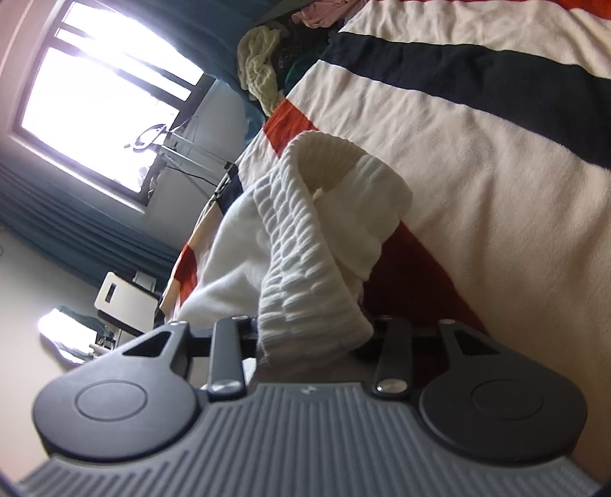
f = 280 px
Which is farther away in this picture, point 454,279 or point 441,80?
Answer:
point 441,80
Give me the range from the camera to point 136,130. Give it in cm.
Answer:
~159.7 centimetres
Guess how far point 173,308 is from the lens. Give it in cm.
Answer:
~65.6 centimetres
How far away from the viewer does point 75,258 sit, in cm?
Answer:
~166.4 centimetres
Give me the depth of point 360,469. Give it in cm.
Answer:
~3.5 centimetres
